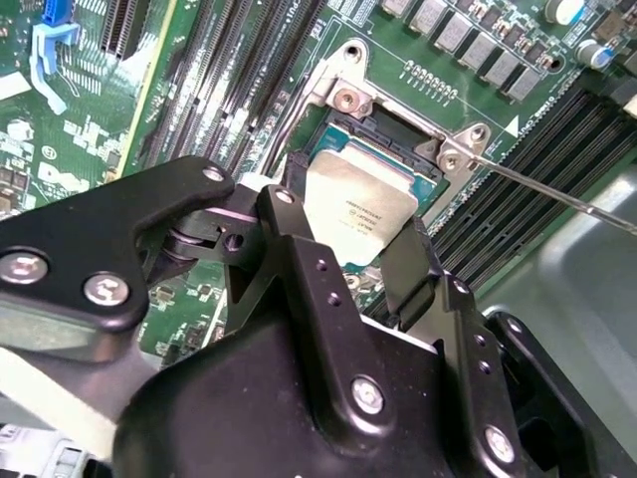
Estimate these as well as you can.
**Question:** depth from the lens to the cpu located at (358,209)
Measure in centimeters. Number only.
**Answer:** 14.5

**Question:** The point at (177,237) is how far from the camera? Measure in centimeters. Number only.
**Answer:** 10.1

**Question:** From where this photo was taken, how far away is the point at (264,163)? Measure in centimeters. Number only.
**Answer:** 15.2

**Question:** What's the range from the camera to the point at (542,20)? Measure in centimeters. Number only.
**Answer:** 12.5

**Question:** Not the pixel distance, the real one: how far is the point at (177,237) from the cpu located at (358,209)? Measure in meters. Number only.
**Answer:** 0.068

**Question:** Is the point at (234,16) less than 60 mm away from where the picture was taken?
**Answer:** no

